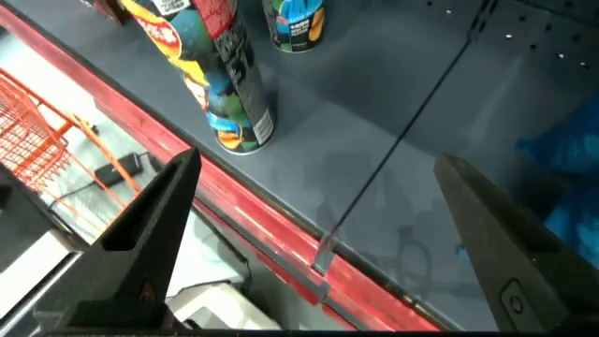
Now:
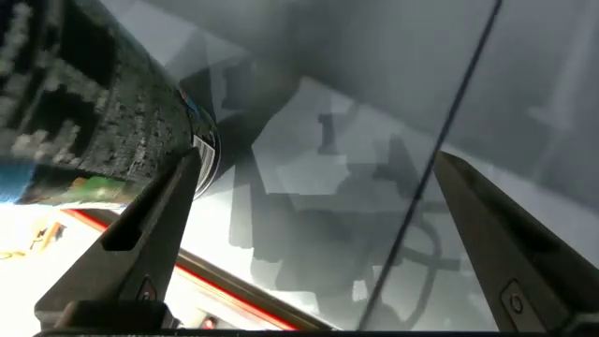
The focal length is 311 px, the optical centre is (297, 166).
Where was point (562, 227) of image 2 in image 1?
hidden
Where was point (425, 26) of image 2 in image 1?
[407, 75]
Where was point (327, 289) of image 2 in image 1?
[319, 206]
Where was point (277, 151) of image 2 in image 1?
[305, 131]
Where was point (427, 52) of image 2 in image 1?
[406, 90]
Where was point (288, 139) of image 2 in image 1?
[313, 126]
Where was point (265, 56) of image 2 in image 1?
[308, 82]
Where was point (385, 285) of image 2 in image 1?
[354, 210]
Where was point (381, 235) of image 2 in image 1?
[357, 183]
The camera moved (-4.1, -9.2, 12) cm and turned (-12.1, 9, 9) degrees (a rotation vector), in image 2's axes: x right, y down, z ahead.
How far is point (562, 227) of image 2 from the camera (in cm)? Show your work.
Match in image 1: hidden, so can't triangulate
Depth by eye ≈ 18.5 cm
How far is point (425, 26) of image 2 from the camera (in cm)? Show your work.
Match in image 1: (407, 75)
Lens distortion: small
With the camera's turn undone = (407, 75) rotated by (12.1, -9, -9) degrees = (341, -10)
Disparity in x = 341 - 425 = -84 px
Pixels from centre = 341 - 297 = 44 px
Depth = (focal length * move right - pixels from centre * move ahead) / disparity = (311 * (-4.1) - 44 * 12) / (-84) = (-1275.1 - 528) / (-84) = -1803.1 / (-84) = 21.5 cm
